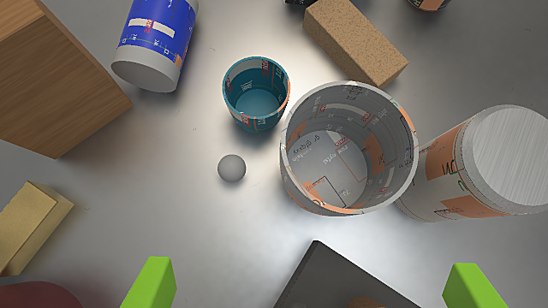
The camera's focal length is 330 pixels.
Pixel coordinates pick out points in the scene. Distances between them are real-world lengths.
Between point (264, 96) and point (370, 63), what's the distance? 4.1 in
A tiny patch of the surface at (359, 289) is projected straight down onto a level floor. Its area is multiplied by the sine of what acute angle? 90°
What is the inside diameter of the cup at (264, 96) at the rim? 2.1 in
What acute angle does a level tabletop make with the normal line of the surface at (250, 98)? 90°
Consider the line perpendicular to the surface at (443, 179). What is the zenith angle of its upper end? 90°
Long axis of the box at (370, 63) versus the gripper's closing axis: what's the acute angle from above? 51°
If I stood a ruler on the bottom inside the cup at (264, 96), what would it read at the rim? 2.0 in
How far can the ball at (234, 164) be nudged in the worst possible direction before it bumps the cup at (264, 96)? 1.0 in
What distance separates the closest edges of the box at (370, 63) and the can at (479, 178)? 2.6 in
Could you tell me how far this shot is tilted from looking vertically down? 14°
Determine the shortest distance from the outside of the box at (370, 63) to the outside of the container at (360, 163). 1.7 in
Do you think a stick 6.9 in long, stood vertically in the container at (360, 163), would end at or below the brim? nope
